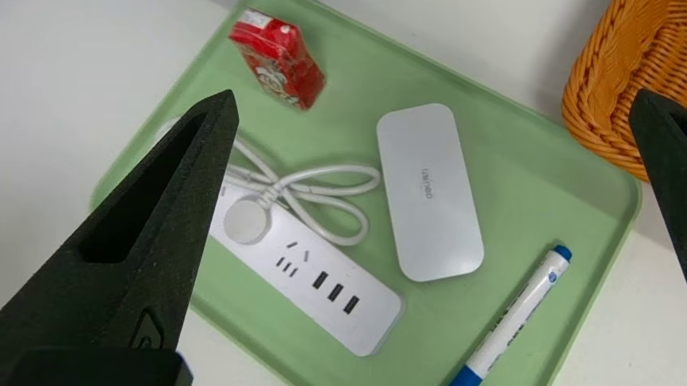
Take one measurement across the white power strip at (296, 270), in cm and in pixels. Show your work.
Actual size ≈ 4.8 cm
Edges: (280, 292), (322, 238)
Apparent size = √((322 − 280)² + (292 − 238)²) = 68 px
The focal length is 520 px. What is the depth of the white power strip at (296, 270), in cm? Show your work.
Depth = focal length × actual size / apparent size = 520 × 4.8 / 68 = 36.7 cm
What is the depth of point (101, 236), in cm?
7.9
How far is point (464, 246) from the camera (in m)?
0.37
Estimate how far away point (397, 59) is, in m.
0.45
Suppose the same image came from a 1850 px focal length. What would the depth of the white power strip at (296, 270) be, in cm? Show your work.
Depth = focal length × actual size / apparent size = 1850 × 4.8 / 68 = 130.6 cm
